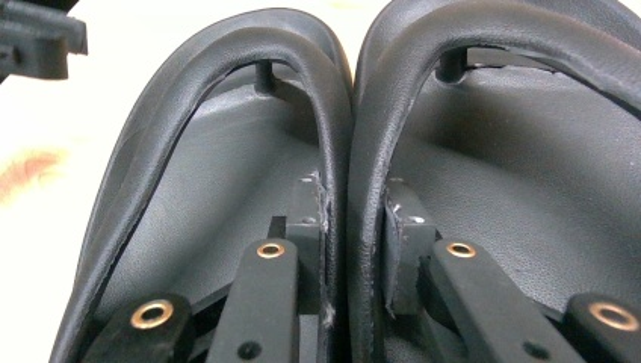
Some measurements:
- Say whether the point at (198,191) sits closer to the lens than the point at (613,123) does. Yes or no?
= no
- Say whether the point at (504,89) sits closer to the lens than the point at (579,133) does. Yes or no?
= no
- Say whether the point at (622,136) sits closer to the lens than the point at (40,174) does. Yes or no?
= yes
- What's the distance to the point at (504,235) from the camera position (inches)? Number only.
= 4.2
